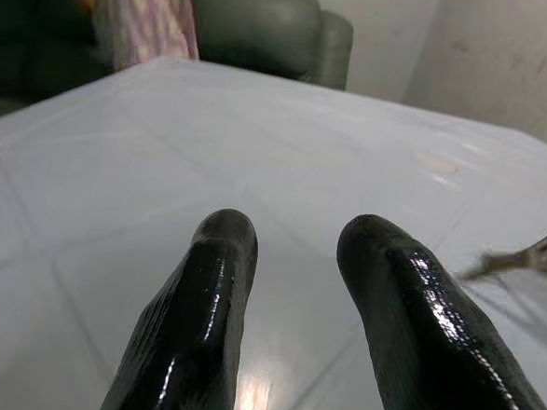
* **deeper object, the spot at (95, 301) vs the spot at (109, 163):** the spot at (109, 163)
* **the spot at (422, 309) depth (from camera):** 64 mm
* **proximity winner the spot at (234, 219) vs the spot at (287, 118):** the spot at (234, 219)
